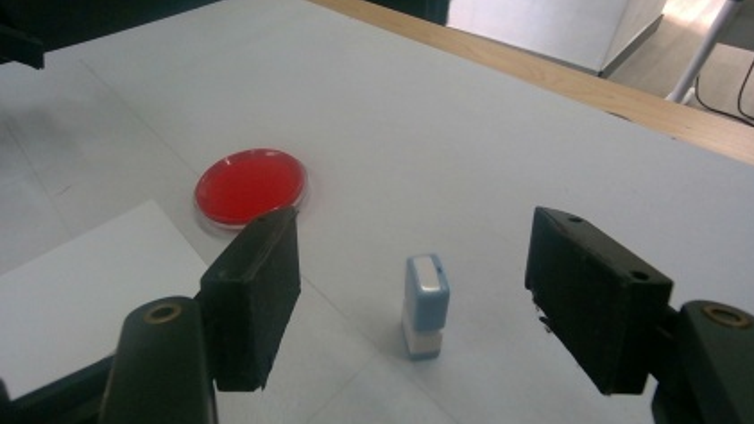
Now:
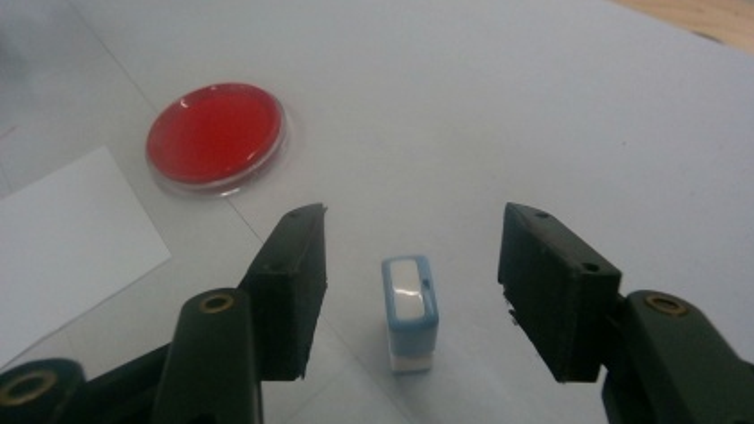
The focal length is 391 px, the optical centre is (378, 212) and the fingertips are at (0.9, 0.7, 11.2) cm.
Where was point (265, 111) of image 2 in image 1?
[293, 170]
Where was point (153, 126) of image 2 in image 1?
[200, 181]
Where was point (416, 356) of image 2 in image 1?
[431, 331]
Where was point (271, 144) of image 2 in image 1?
[299, 194]
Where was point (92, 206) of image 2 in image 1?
[145, 246]
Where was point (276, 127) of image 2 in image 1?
[301, 182]
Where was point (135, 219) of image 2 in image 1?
[184, 254]
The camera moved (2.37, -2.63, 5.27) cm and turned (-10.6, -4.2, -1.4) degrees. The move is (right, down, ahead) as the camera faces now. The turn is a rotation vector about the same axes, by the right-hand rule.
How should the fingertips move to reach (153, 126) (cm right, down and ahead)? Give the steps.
In image 1: (200, 181)
Lens distortion: small
Without the rotation = (200, 181) rotated by (10.6, 4.2, 1.4) degrees = (230, 104)
Parallax in x = 230 - 153 = 77 px
Pixels from centre = 230 - 378 = -148 px
Depth = (focal length * move right - pixels from centre * move ahead) / parallax = (391 * 2.37 - (-148) * 5.27) / 77 = (926.67 - (-779.96)) / 77 = 1706.63 / 77 = 22.2 cm
Right of the camera ≈ -13.0 cm
Down from the camera ≈ -4.9 cm
From the fingertips = (right, down, depth) - fingertips = (-13.0, -4.9, 22.2) - (0.9, 0.7, 11.2) = (-13.9, -5.6, 11.0) cm
Between the fingers? no
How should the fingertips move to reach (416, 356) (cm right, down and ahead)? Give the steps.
In image 1: (431, 331)
Lens distortion: small
Without the rotation = (431, 331) rotated by (10.6, 4.2, 1.4) degrees = (456, 258)
Parallax in y = 258 - 356 = -98 px
Pixels from centre = 258 - 212 = 46 px
Depth = (focal length * move down - pixels from centre * move ahead) / parallax = (391 * (-2.63) - 46 * 5.27) / (-98) = (-1028.33 - 242.42) / (-98) = -1270.75 / (-98) = 13.0 cm
Right of the camera = (x - centre x) * depth / focal length = (416 - 378) * 13.0 / 391 = 1.3 cm
Down from the camera = (y - centre y) * depth / focal length = (356 - 212) * 13.0 / 391 = 4.8 cm
From the fingertips = (right, down, depth) - fingertips = (1.3, 4.8, 13.0) - (0.9, 0.7, 11.2) = (0.4, 4.1, 1.8) cm
Between the fingers? no
